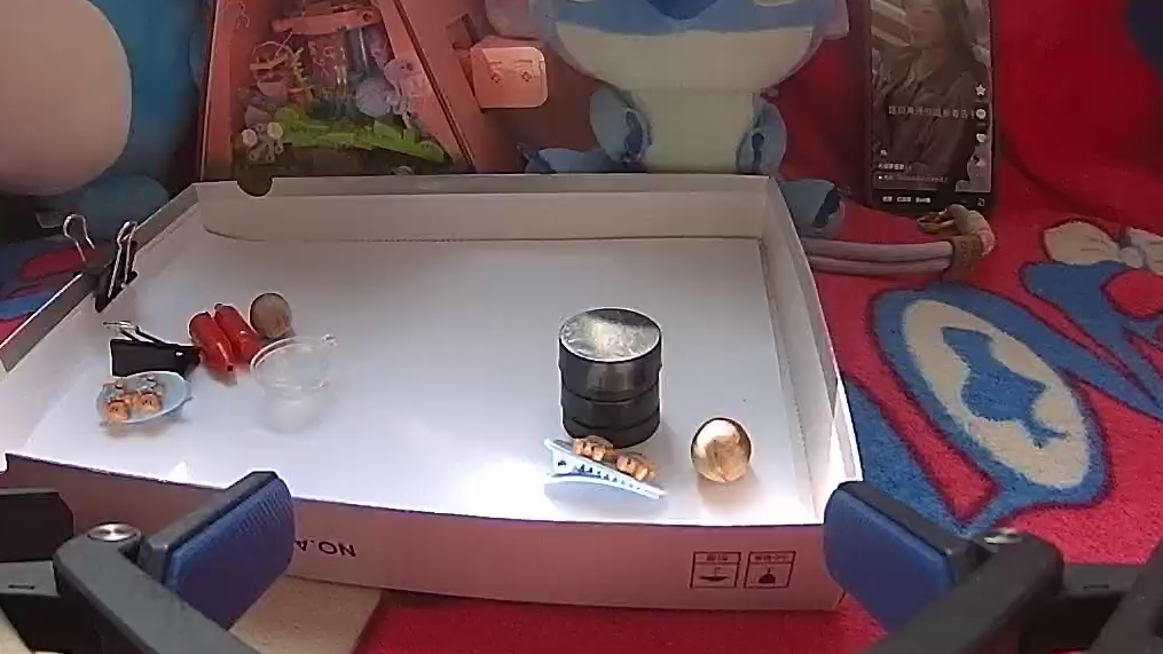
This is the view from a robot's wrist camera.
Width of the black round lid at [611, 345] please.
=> 1.3 in
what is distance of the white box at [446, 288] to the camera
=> 14.8 in
